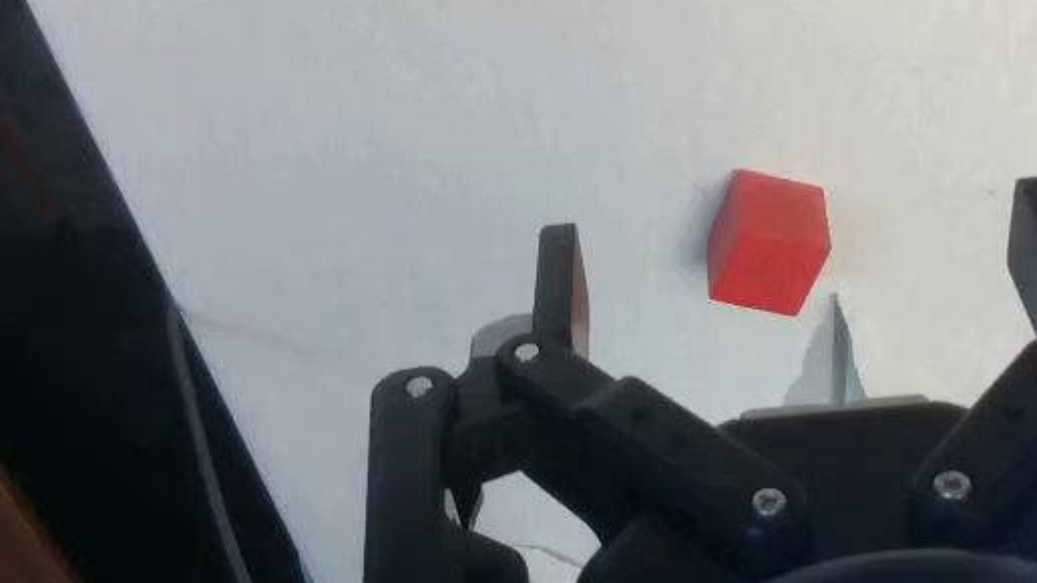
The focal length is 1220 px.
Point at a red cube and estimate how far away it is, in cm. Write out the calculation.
Location: (766, 244)
Edges: (748, 307), (778, 178)
Size in the image = √((778 - 748)² + (307 - 178)²) = 132 px
Actual size ≈ 6.8 cm
Distance = focal length × actual size / size in the image = 1220 × 6.8 / 132 = 62.8 cm
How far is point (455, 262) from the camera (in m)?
0.677
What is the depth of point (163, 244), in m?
0.671
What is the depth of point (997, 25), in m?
0.570
